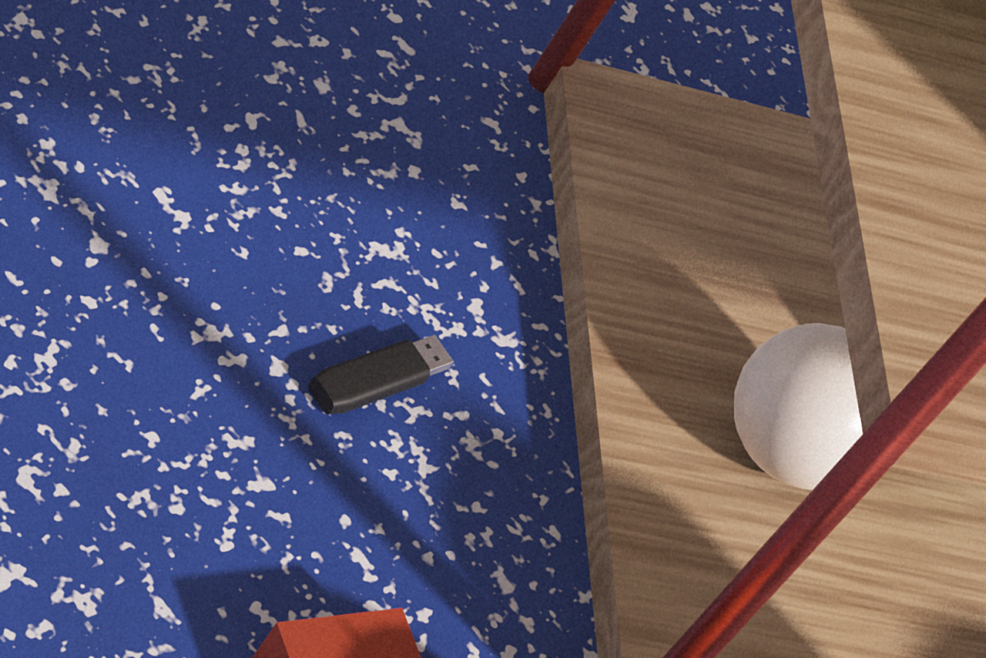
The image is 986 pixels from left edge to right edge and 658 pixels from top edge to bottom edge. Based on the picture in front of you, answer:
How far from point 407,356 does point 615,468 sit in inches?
3.13

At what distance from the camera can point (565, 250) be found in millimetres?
1098

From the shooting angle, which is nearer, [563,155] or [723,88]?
[563,155]

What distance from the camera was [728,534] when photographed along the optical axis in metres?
1.03

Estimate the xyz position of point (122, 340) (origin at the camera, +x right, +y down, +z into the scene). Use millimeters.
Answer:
(-120, 4, 996)

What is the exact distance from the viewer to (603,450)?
1.03 metres

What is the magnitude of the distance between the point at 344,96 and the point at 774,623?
0.814 ft

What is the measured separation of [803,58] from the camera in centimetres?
95.0

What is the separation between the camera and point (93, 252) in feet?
3.32

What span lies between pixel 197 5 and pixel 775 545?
0.34 meters

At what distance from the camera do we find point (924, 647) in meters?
1.04

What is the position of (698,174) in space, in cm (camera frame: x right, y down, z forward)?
(7.6, -5.7, 113.4)

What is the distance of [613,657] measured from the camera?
990 mm

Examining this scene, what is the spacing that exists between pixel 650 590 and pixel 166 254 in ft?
0.64

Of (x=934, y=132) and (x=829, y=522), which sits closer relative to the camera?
(x=829, y=522)

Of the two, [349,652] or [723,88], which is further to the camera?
[723,88]

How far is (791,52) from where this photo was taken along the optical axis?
1.22 m

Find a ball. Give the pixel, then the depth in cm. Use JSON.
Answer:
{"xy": [798, 404], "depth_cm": 102.0}
